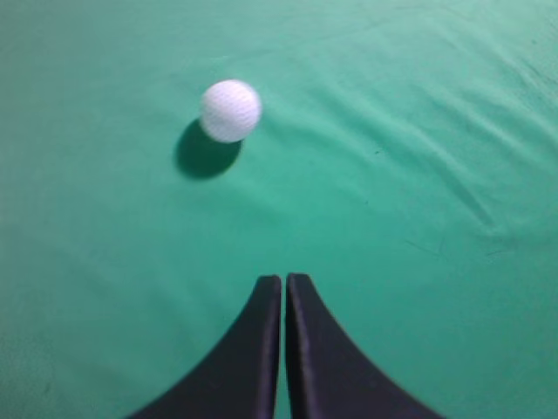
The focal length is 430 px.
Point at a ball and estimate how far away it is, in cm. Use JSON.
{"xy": [231, 104], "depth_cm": 27.3}
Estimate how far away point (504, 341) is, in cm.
30.2
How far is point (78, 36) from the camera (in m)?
0.305
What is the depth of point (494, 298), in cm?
31.0
